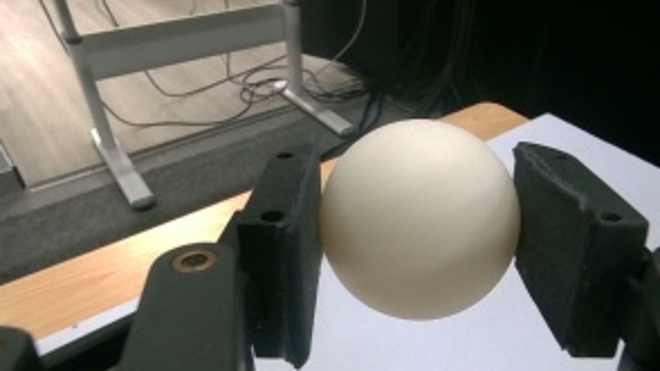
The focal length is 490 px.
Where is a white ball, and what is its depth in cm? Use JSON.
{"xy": [420, 196], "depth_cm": 10.2}
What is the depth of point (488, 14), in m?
1.585
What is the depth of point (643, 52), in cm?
122.9
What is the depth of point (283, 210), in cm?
8.4
